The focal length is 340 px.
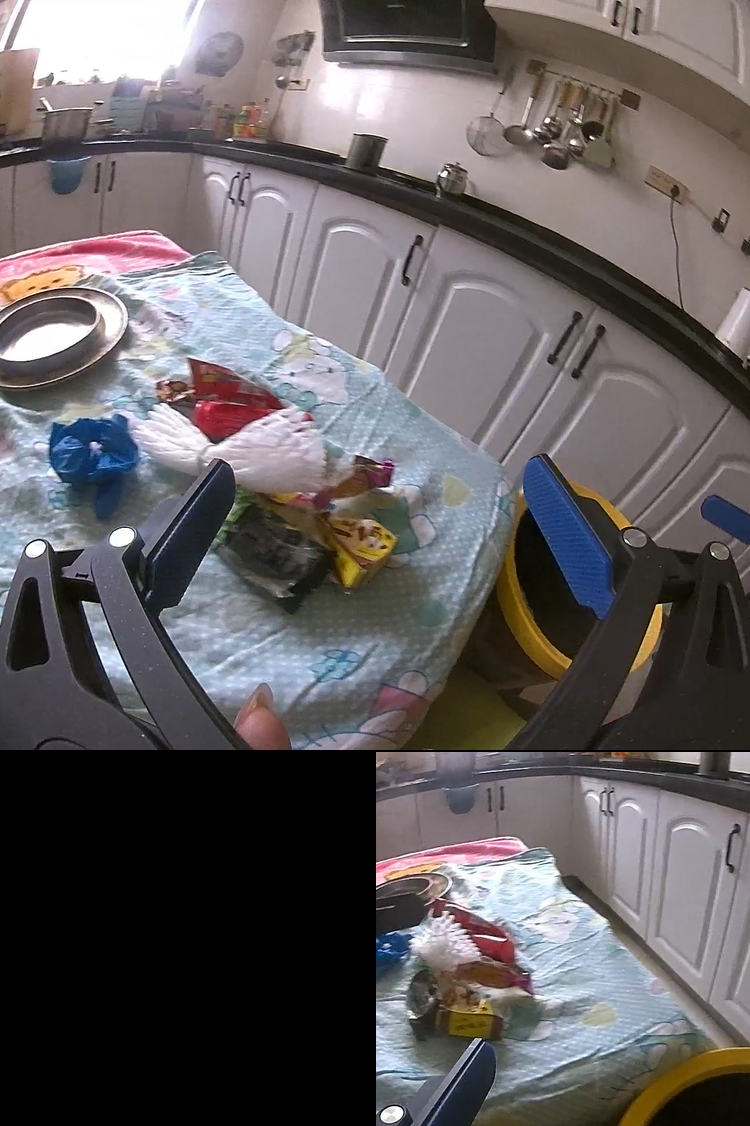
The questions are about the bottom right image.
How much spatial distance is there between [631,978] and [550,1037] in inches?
4.61

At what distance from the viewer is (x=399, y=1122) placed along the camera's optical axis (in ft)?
0.23

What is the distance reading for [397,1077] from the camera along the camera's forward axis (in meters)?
0.24

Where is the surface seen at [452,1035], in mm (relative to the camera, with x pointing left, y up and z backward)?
(106, -87, -296)

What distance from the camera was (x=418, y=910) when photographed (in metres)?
0.19

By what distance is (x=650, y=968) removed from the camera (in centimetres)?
129.1

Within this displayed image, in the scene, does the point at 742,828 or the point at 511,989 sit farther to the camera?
the point at 742,828

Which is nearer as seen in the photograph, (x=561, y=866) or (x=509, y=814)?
(x=509, y=814)

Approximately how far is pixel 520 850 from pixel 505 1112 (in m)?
0.65

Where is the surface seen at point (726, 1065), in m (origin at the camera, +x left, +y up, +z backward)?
(-0.159, -0.127, -0.292)

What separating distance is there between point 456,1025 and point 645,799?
3.523ft

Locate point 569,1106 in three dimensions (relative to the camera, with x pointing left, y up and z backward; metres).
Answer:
(-0.001, -0.132, -0.245)

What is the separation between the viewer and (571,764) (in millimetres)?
1828

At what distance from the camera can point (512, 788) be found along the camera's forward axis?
164.4 centimetres

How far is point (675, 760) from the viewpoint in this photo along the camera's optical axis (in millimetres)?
1688

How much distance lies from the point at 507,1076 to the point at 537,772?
1.71 metres

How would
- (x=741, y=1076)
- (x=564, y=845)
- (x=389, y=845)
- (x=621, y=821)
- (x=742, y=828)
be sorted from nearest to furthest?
(x=741, y=1076), (x=742, y=828), (x=621, y=821), (x=389, y=845), (x=564, y=845)

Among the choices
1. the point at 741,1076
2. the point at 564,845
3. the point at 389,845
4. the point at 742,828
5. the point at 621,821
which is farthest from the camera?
the point at 564,845

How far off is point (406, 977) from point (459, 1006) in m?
0.14

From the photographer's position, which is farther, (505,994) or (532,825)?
(532,825)

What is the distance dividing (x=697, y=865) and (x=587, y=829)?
0.87 metres

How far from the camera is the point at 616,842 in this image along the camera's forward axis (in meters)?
1.40

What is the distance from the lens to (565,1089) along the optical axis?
247mm
